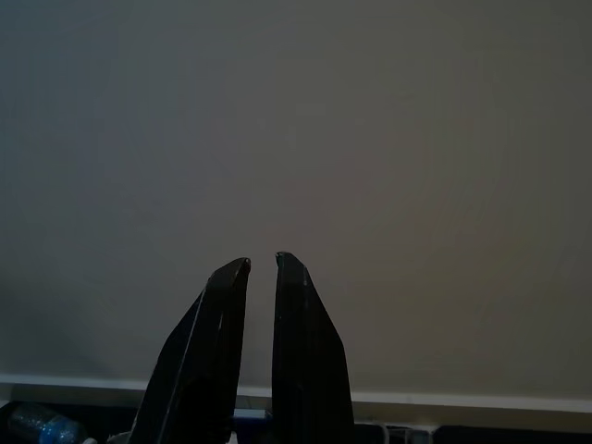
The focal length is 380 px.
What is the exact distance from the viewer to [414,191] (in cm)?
41.9

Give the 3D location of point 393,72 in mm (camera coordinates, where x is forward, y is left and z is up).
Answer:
(345, -89, 135)

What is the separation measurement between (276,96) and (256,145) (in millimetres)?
57

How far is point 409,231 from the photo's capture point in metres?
0.450

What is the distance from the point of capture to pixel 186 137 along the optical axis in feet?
1.288

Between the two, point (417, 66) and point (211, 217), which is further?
point (211, 217)

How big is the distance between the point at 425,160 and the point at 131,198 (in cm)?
33.7

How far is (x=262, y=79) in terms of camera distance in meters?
0.354

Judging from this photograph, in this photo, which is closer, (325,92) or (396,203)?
(325,92)

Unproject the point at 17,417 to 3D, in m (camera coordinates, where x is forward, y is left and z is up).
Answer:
(0.705, 0.529, -0.376)

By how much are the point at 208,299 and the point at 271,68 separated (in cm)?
30.7

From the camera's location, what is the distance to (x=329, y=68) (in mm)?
346

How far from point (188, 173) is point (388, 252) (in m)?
0.259

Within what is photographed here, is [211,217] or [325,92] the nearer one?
[325,92]

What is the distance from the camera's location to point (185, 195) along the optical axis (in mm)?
436

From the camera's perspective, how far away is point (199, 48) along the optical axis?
33.9cm

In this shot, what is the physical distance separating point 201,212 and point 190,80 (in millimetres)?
156

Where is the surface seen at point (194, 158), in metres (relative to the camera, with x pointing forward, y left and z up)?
(0.407, 0.112, 0.065)

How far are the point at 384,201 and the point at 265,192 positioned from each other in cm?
13.6

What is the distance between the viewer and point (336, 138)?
38.6cm

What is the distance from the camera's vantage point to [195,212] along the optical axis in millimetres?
449
